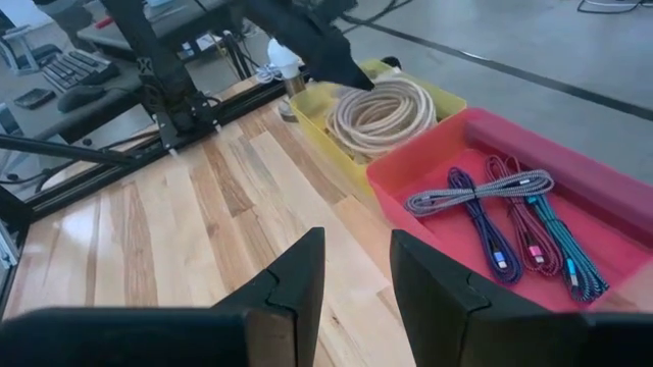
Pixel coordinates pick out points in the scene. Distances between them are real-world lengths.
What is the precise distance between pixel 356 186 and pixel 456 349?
0.427 meters

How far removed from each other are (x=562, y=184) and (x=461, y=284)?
1.293ft

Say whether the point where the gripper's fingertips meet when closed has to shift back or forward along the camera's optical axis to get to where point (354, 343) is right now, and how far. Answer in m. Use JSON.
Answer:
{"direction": "forward", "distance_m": 0.229}

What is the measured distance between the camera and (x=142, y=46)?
0.580 meters

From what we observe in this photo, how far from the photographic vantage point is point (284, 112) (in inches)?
27.01

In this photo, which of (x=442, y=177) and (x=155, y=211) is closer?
(x=442, y=177)

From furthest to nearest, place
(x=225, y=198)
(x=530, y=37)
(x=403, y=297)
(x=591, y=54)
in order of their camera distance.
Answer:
(x=530, y=37), (x=591, y=54), (x=225, y=198), (x=403, y=297)

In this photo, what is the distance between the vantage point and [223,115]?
732 mm

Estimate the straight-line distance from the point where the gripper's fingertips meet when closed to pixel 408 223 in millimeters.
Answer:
280

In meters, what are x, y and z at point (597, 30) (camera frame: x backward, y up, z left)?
(-2.148, 1.014, -1.740)

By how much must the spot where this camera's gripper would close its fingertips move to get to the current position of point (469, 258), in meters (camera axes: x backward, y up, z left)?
(-0.259, -0.061, -0.145)

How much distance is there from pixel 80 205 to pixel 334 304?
57.9 centimetres

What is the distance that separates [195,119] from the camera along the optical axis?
708 millimetres

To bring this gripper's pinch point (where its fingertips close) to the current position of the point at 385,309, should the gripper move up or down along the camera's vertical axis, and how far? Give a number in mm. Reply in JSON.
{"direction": "down", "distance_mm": 112}

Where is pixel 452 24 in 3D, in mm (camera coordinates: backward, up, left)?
(-2742, 1334, -1023)

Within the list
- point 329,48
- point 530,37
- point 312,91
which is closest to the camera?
point 329,48

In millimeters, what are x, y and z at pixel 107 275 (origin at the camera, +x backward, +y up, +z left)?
(-495, -133, 330)

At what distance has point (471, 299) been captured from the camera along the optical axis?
0.207 ft

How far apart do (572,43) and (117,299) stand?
2706 mm

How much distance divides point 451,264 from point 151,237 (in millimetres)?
553

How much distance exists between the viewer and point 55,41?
11.449 ft

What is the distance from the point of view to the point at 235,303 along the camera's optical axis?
61 millimetres

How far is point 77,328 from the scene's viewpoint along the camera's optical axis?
0.119 ft

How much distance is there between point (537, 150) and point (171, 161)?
0.639m

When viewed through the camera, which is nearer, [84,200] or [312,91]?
[312,91]

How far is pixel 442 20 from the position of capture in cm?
285.0
